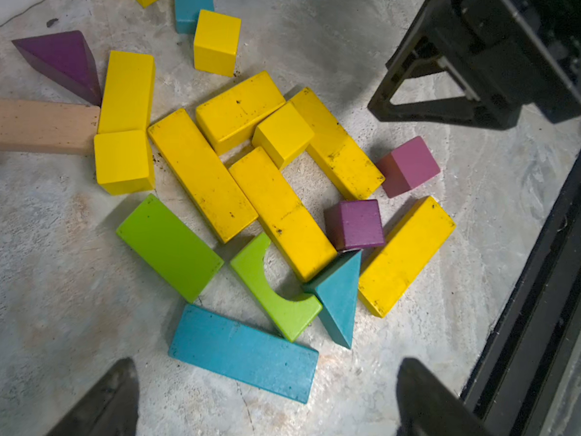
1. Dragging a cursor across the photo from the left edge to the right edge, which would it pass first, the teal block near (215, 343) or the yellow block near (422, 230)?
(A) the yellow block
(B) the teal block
B
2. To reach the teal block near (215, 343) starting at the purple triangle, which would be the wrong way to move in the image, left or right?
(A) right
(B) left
B
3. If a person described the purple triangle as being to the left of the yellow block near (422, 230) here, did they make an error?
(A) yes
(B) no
B
